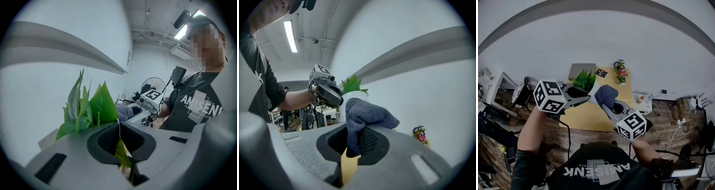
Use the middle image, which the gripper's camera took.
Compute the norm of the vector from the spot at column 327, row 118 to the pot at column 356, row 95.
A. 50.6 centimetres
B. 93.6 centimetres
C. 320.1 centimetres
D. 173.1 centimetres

C.

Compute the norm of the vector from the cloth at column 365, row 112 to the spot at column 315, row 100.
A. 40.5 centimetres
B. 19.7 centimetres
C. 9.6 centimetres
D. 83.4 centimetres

B.

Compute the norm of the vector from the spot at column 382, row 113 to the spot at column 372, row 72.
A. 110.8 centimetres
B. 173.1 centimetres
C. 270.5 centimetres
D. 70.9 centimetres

D.

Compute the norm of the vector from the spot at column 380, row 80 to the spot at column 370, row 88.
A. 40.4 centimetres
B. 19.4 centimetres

B.

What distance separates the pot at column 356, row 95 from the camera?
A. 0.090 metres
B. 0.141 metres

B.

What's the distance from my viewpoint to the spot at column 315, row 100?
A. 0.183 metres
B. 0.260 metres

A.

